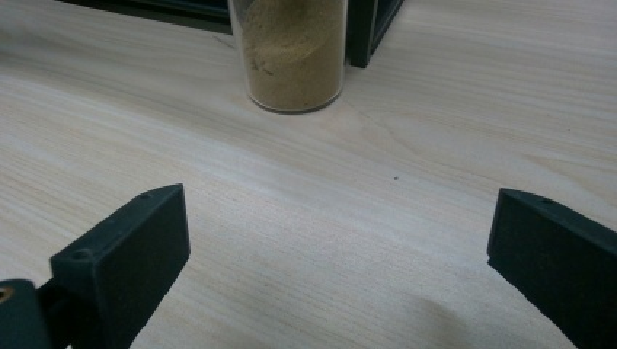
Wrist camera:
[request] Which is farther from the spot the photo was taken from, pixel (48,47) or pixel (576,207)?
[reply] pixel (48,47)
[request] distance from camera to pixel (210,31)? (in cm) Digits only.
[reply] 25.6
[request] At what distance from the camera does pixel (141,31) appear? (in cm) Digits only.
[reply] 25.9
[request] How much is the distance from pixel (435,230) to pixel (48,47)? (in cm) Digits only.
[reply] 30.6
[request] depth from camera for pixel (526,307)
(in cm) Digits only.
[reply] 11.5
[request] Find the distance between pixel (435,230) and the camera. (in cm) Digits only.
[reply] 13.6
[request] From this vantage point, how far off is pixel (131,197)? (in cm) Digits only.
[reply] 15.0
